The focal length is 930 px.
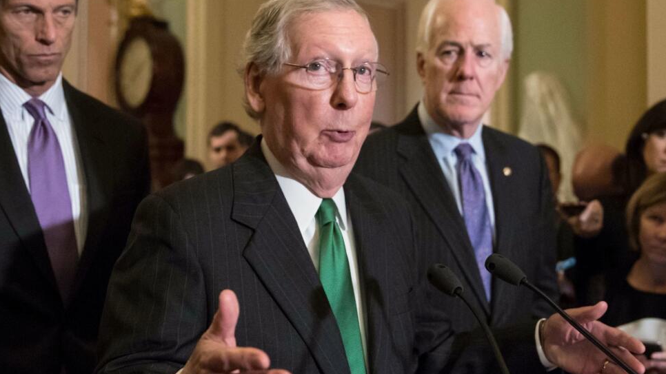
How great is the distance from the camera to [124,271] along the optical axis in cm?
161

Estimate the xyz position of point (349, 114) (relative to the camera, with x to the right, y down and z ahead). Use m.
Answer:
(0.03, -0.13, 1.70)

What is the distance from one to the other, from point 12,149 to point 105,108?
0.30 metres

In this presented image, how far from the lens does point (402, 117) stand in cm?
743

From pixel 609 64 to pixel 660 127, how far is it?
93cm

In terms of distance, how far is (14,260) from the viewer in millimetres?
1990

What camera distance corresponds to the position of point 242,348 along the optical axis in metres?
1.20

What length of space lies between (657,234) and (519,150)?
26.8 inches

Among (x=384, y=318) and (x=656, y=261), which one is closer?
(x=384, y=318)

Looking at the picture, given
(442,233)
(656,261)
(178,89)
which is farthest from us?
(178,89)

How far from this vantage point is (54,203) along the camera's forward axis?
208cm

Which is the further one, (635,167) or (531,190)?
(635,167)

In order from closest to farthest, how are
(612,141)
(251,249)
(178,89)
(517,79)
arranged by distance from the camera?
(251,249) → (612,141) → (517,79) → (178,89)

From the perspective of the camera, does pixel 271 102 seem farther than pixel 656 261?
No

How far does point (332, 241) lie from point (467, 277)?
671 millimetres

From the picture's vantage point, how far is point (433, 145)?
2549 millimetres

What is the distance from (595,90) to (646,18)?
23.1 inches

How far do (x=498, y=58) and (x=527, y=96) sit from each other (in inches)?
119

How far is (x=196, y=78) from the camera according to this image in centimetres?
741

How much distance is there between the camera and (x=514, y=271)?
1.66m

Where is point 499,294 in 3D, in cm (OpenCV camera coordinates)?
(42, 27, 235)

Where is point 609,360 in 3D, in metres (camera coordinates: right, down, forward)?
(0.50, 0.31, 1.68)

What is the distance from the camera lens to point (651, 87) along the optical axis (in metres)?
3.94
